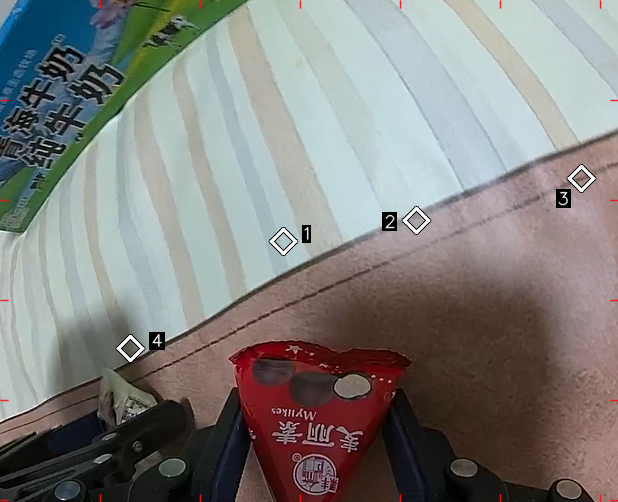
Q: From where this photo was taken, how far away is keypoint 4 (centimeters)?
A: roughly 18.3 centimetres
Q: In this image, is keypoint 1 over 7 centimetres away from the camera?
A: yes
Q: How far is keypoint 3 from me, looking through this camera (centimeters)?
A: roughly 10.7 centimetres
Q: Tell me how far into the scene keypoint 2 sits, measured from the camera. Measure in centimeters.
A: roughly 13.2 centimetres
